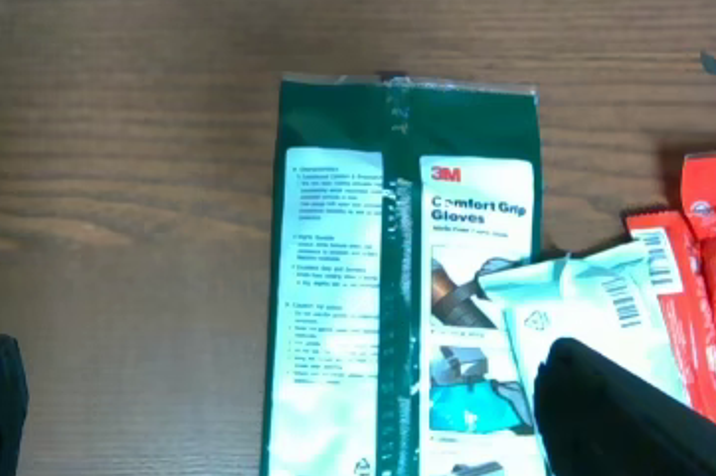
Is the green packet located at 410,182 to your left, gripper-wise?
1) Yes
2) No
2

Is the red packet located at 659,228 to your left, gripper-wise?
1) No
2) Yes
1

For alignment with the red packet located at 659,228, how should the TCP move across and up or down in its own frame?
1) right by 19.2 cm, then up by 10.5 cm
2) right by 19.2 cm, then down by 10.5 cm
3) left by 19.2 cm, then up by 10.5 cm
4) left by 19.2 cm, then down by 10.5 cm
2

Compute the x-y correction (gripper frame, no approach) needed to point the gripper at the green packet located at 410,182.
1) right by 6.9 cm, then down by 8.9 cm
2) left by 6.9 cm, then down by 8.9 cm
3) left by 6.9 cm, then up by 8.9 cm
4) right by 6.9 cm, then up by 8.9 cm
1

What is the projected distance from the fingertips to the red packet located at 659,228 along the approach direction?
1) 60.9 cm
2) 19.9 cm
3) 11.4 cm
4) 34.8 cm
2

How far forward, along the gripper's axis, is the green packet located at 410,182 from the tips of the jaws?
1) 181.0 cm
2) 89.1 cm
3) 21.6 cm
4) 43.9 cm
3

